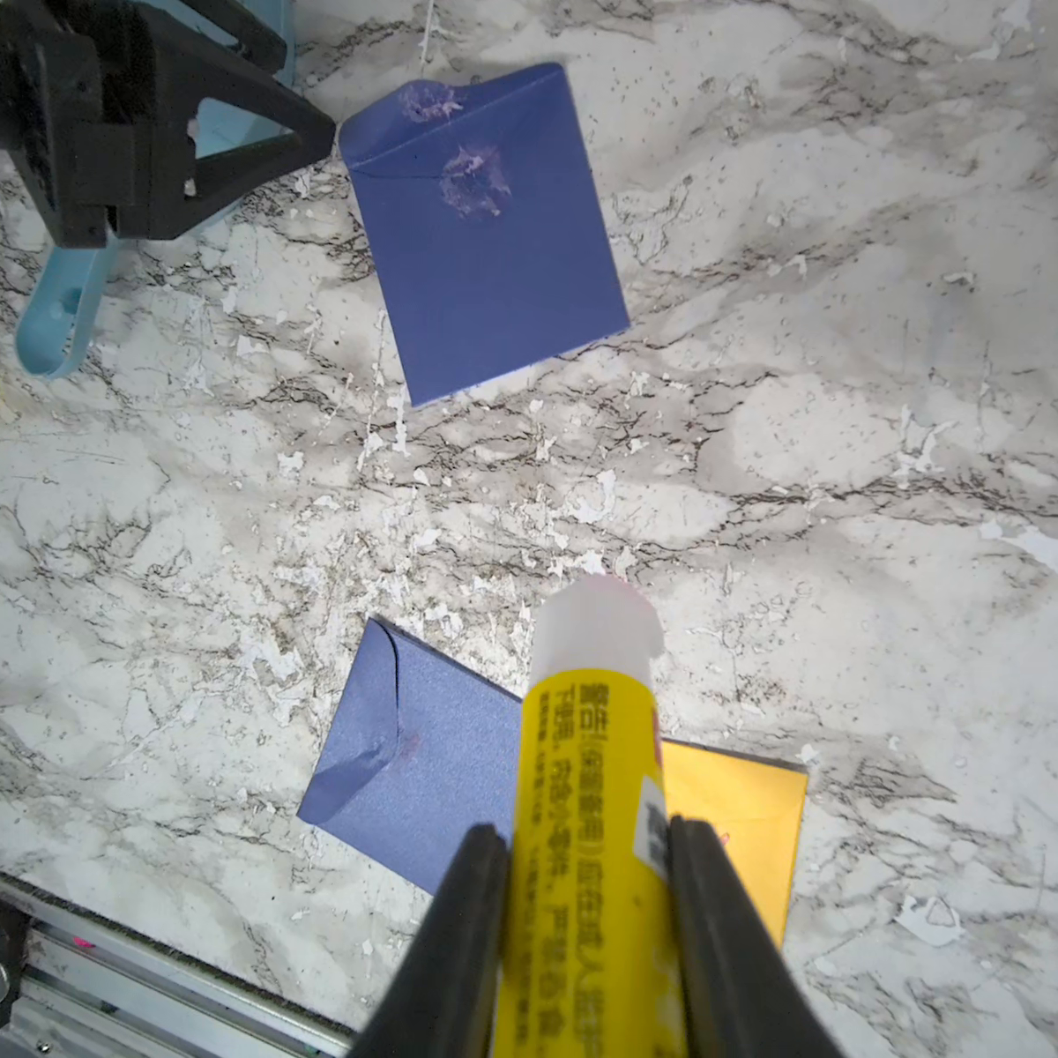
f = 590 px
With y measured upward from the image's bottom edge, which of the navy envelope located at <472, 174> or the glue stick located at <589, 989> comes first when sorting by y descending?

the navy envelope

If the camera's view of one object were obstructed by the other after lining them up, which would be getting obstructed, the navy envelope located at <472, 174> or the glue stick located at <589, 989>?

the navy envelope

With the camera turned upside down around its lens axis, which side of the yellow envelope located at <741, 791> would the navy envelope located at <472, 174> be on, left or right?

right

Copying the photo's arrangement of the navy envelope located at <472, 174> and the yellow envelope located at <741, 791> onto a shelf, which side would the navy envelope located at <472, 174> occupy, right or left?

left

